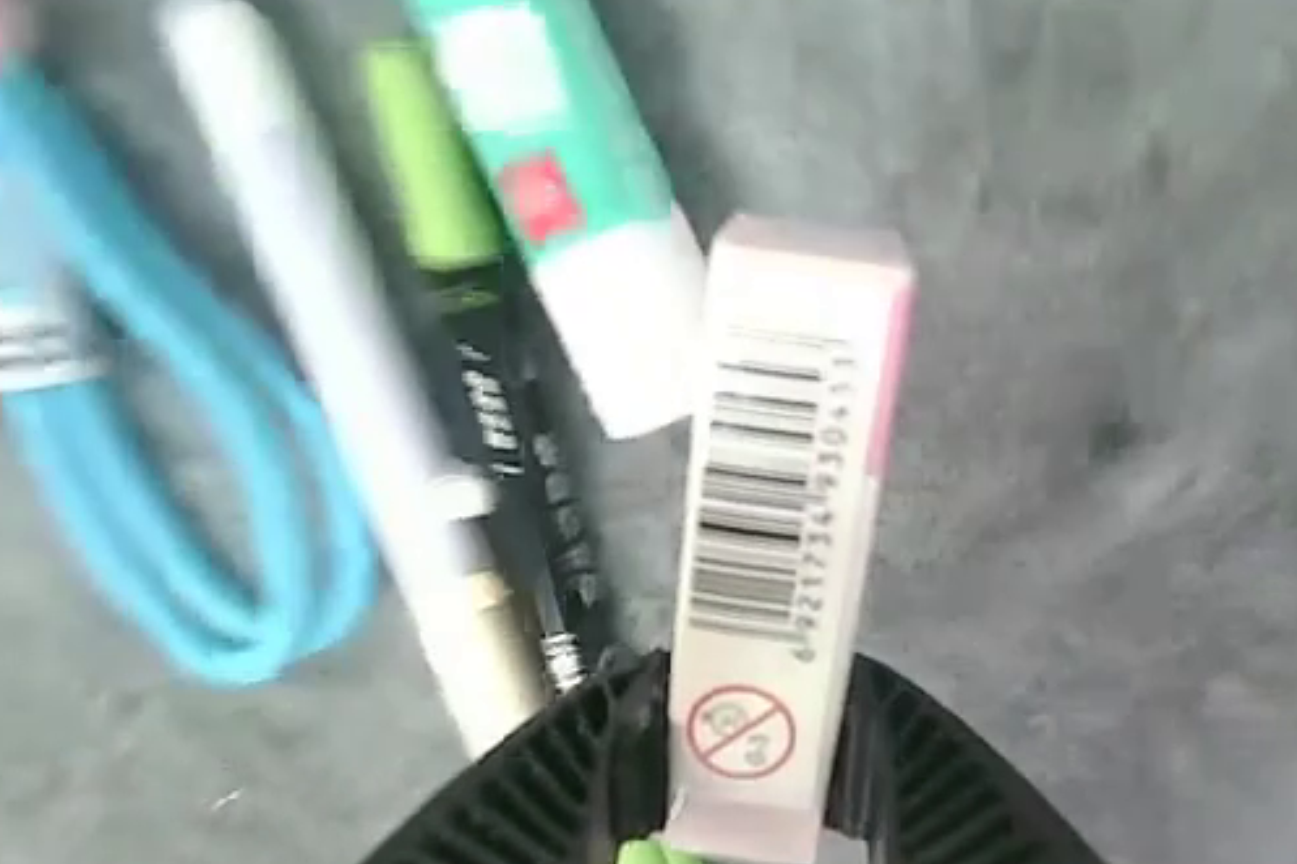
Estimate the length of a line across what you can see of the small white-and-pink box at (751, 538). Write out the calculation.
Actual size ~ 1.7 cm
Edge pixels: (685, 530), (871, 555)
Size in pixels = sqrt((871 - 685)**2 + (555 - 530)**2) = 188 px
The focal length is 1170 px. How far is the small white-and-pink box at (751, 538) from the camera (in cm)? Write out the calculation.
Distance = focal length * actual size / size in pixels = 1170 * 1.7 / 188 = 10.6 cm
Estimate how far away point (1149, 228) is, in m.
0.152
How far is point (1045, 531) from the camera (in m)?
0.168
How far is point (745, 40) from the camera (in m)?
0.145
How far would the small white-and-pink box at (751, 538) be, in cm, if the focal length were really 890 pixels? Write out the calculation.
Distance = focal length * actual size / size in pixels = 890 * 1.7 / 188 = 8.0 cm
